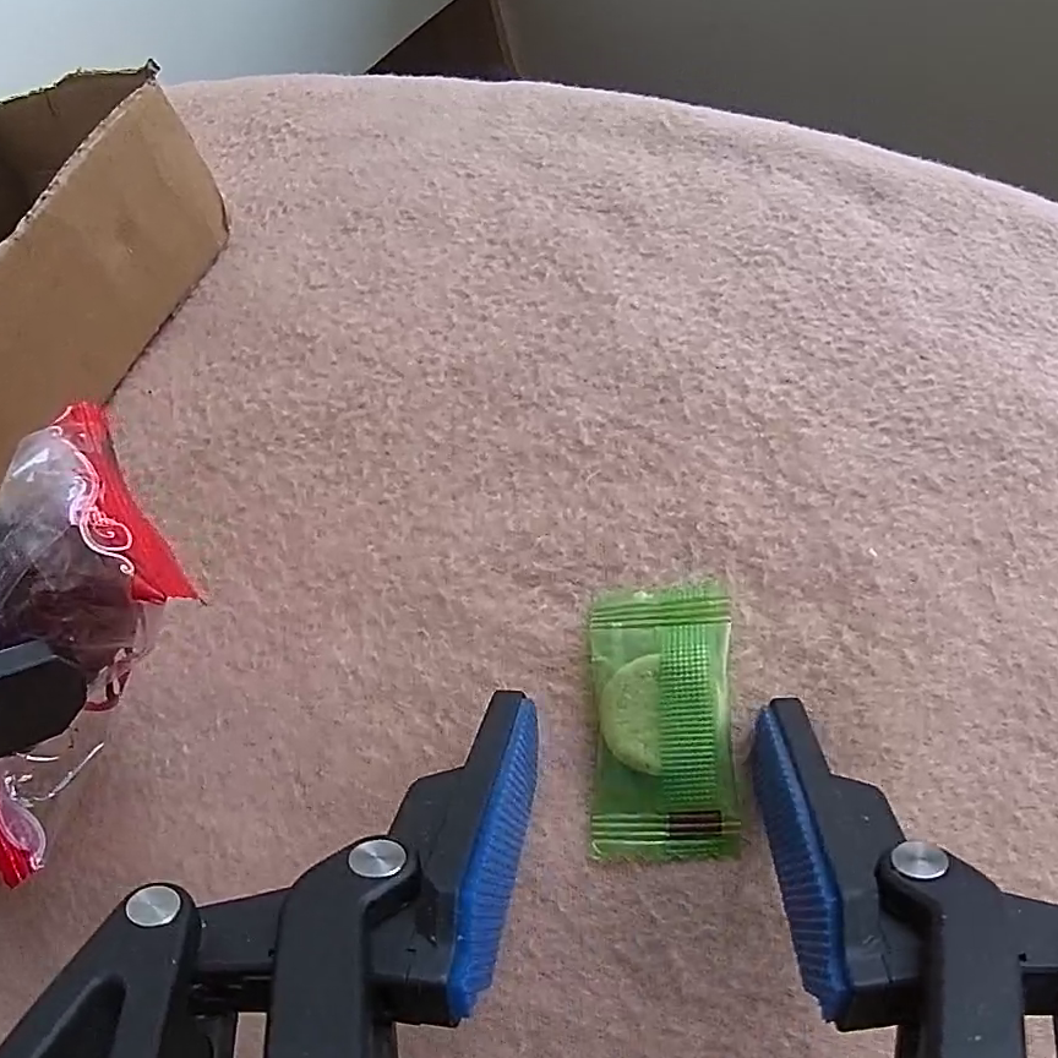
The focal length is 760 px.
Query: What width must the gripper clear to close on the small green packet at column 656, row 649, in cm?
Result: 2.2
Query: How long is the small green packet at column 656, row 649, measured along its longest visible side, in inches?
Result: 1.9
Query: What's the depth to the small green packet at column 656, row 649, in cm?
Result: 12.8
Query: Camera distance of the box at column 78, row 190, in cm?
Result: 13.5
